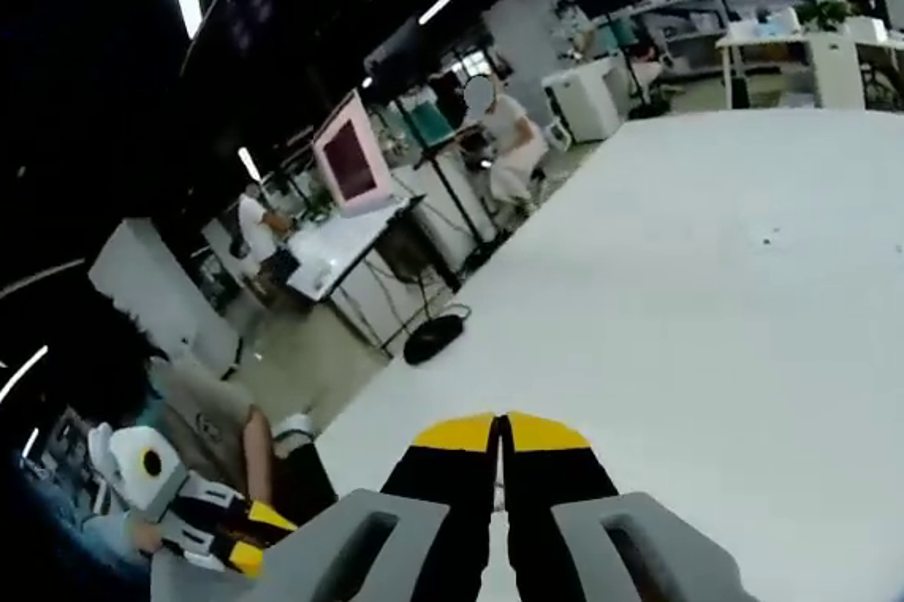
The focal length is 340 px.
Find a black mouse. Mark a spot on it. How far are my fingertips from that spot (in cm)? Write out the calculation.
Where the fingertips would meet: pixel (517, 402), depth ≈ 12.8 cm
Black mouse: pixel (436, 333), depth ≈ 52.4 cm
Ahead = object depth - fingertip depth = 52.4 - 12.8 = 39.6 cm
Right of the fingertips ≈ -9.6 cm
Down from the fingertips ≈ 5.3 cm
Distance = √(ahead² + right² + down²) = √(39.6² + (-9.6)² + 5.3²) = 41.1 cm
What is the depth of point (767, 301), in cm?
28.4
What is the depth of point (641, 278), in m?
0.428
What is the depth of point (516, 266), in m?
0.612
